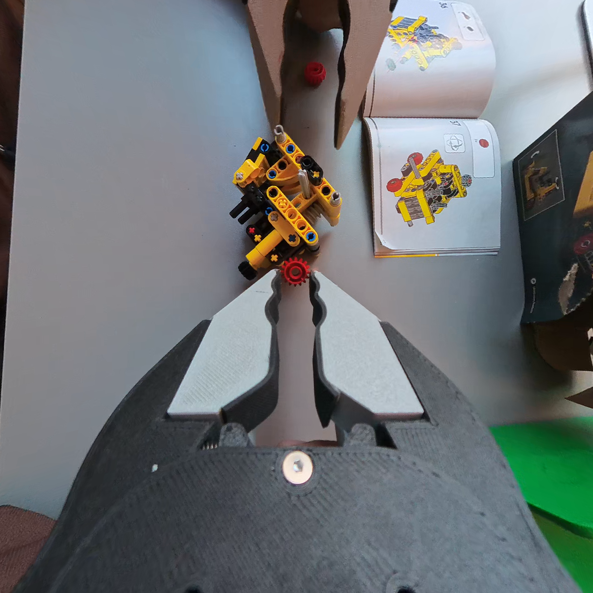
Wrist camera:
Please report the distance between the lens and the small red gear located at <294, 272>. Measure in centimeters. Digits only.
15.4
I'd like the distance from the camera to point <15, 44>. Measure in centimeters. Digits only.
23.5
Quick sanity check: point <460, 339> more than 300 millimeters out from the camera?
No.
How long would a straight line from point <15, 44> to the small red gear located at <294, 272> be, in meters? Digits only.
0.355
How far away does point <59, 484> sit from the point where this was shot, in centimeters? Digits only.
15.8
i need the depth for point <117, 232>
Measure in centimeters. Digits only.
18.4
